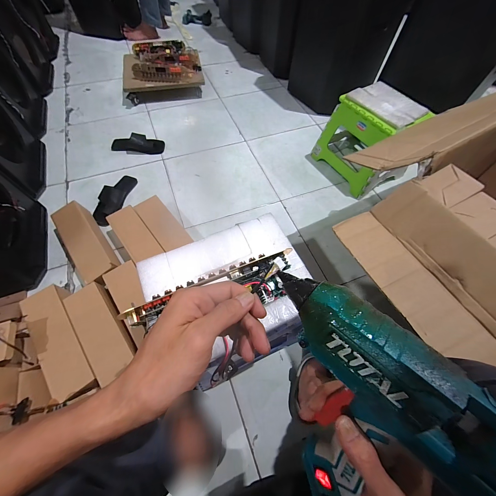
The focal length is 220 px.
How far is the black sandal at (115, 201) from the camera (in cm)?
87.9
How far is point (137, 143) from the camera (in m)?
1.01
